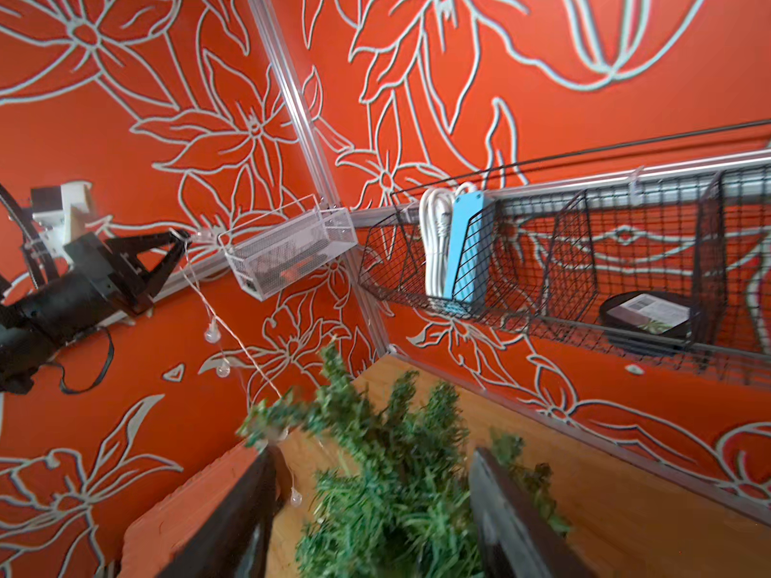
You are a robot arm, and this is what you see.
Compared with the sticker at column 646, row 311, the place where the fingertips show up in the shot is lower.
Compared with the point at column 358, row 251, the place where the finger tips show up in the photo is lower.
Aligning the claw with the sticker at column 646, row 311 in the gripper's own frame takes 0.27 meters right and 0.08 meters down.
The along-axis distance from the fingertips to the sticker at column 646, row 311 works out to 0.22 meters.
